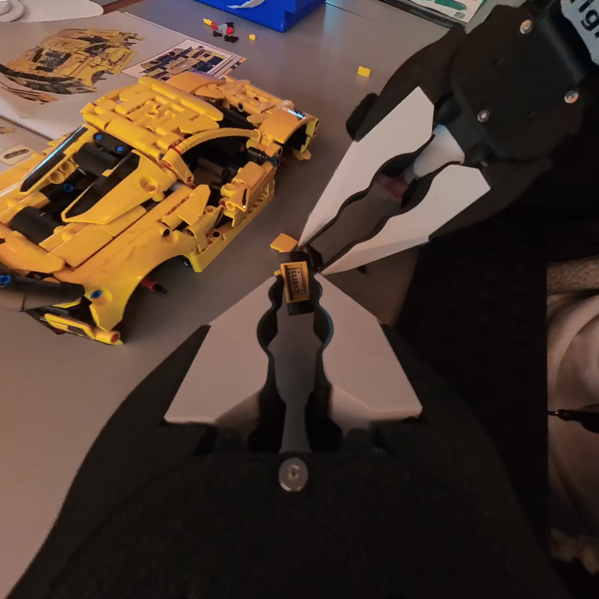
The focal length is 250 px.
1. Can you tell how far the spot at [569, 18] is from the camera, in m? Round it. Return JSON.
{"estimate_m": 0.11}
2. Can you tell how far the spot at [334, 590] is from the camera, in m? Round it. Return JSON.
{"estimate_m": 0.04}
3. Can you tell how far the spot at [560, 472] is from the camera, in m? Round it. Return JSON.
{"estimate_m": 0.17}
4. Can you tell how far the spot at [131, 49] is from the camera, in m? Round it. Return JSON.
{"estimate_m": 0.31}
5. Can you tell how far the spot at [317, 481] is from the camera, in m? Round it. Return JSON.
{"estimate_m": 0.05}
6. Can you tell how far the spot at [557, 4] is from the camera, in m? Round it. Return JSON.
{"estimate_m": 0.11}
